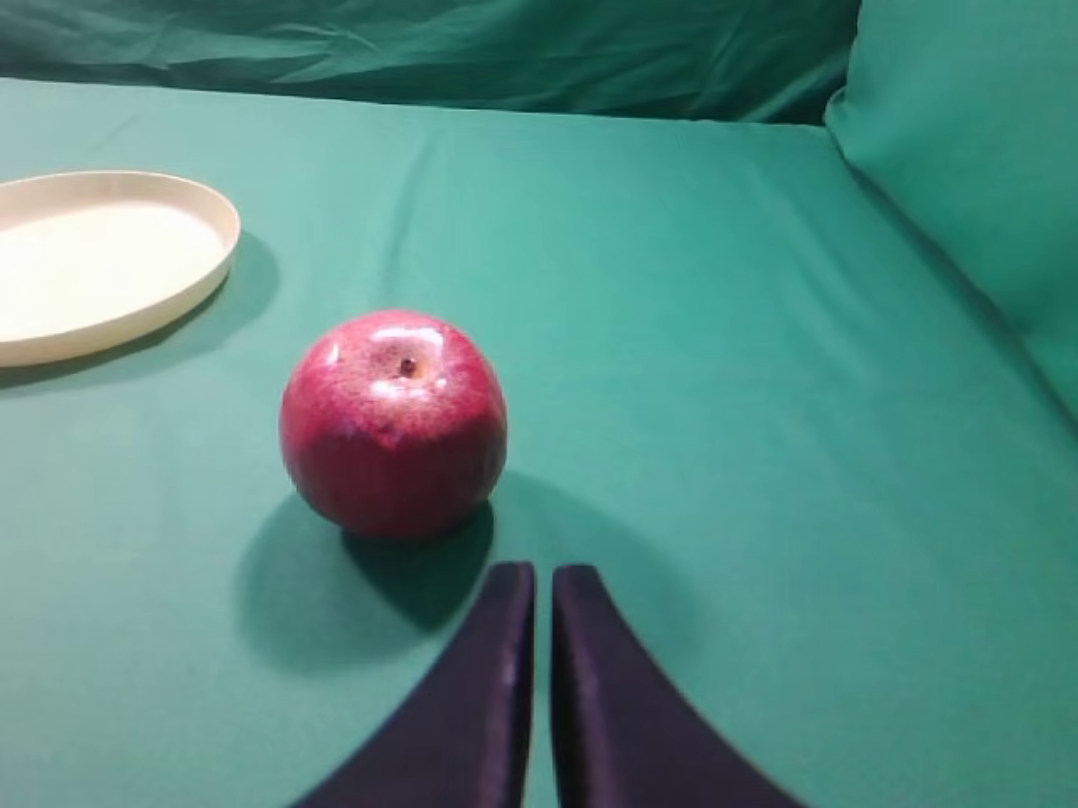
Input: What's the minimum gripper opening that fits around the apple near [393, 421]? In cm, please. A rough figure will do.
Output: 8 cm
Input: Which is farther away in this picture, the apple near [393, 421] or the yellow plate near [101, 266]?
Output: the yellow plate
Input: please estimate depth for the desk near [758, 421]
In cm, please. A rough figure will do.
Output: 37 cm
